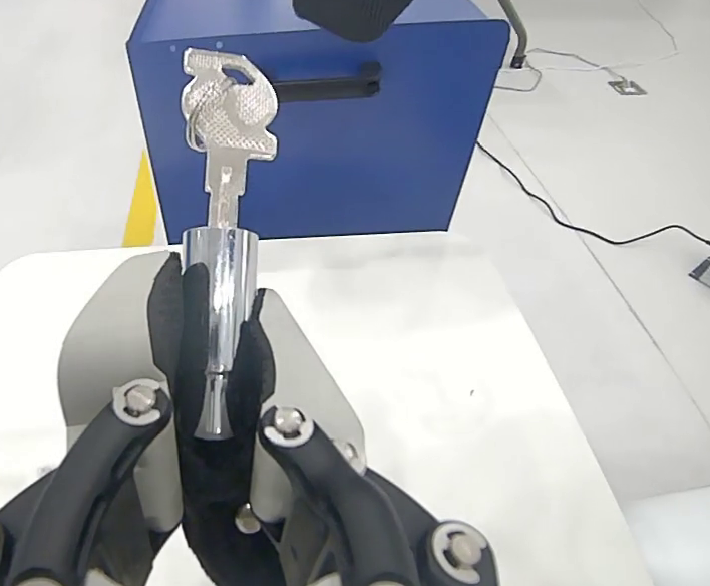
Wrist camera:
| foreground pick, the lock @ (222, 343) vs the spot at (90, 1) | lock @ (222, 343) |
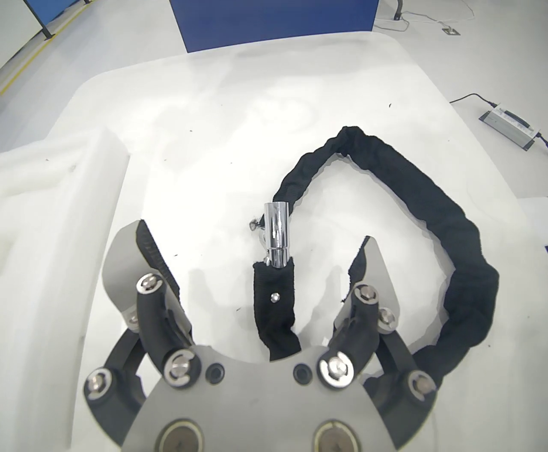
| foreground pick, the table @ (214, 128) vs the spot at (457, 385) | spot at (457, 385) |
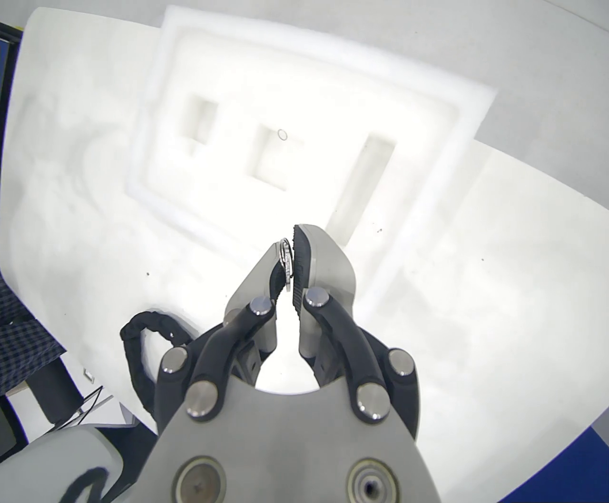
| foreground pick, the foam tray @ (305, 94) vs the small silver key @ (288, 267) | small silver key |
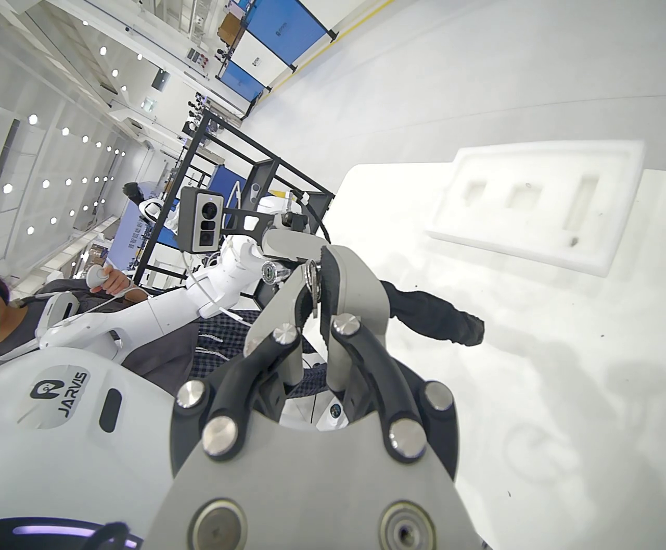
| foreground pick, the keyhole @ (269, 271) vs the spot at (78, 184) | keyhole @ (269, 271) |
